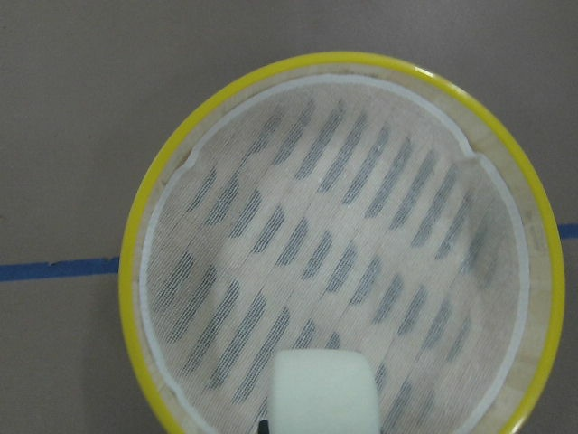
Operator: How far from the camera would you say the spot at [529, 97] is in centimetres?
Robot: 29.0
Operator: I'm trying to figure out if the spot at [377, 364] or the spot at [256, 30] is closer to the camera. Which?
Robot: spot at [377, 364]
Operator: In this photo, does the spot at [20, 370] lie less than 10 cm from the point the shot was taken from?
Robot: Nope
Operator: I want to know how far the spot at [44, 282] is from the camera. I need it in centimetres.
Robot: 25.0
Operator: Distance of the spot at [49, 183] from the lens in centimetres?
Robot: 25.8
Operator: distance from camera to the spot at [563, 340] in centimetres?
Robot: 26.2
